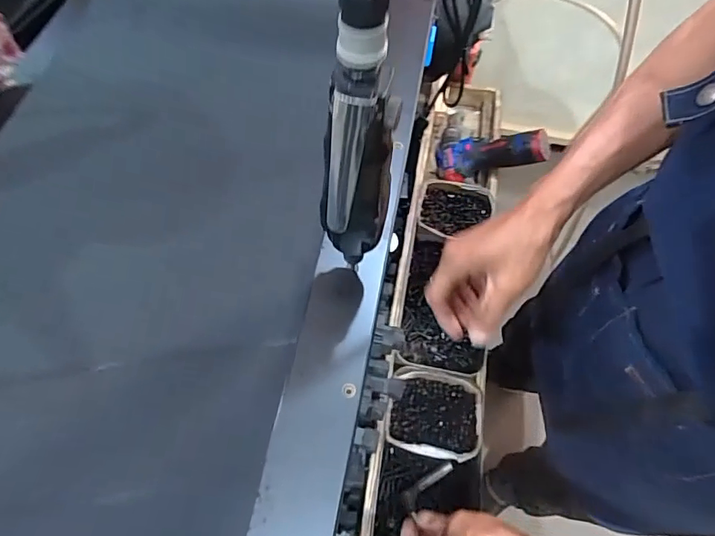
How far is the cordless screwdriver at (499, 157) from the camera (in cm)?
88.4
